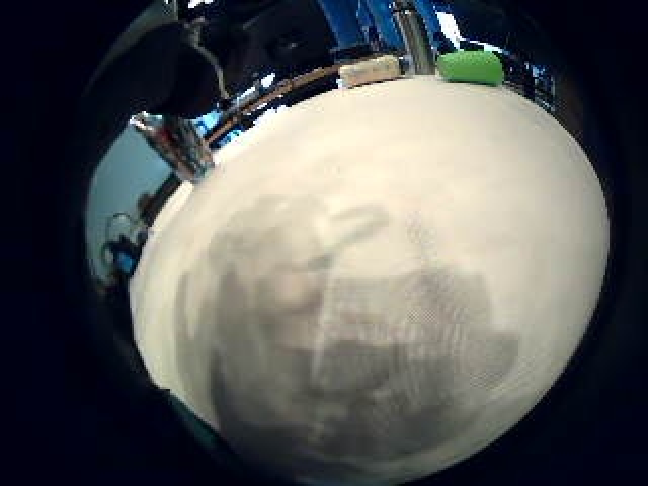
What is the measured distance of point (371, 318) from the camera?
0.05 m

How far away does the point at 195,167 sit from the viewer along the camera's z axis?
0.30 meters

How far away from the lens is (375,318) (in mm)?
46

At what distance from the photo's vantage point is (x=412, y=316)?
43 mm

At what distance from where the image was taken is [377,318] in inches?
1.82
